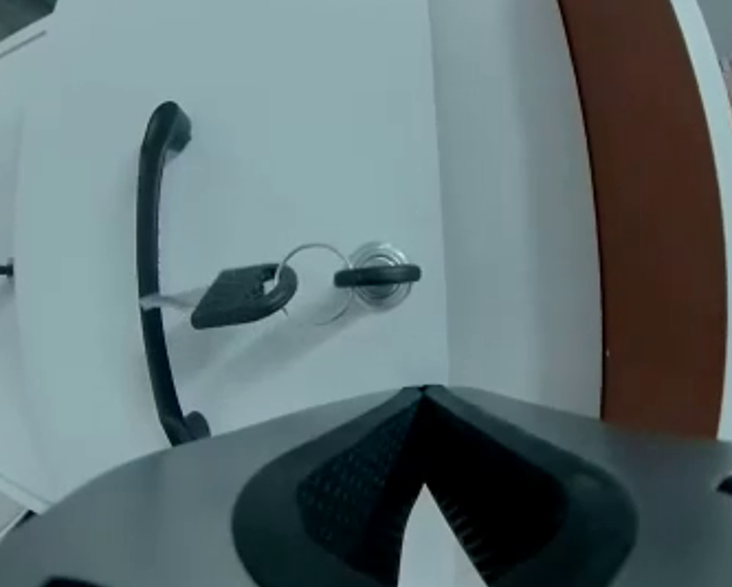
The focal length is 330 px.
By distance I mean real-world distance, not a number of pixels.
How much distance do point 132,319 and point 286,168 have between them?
94 mm

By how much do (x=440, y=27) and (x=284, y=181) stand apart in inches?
3.69

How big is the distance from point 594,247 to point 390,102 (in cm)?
10.1

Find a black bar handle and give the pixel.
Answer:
(150, 249)

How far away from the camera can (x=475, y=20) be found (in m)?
0.108

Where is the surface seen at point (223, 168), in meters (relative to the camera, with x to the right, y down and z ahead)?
(-0.057, -0.046, 0.120)

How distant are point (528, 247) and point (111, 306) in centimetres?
18.0

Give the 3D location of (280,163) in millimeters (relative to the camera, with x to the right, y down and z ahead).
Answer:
(-33, -47, 117)

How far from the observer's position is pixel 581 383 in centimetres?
12.3

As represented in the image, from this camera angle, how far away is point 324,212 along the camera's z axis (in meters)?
0.118

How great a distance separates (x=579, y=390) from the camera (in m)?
0.124

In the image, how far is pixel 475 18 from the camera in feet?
0.353

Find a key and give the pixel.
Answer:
(245,295)

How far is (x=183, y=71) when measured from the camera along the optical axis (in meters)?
0.115

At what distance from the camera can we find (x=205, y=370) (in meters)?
0.133

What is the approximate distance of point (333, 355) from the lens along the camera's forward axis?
12.5 centimetres
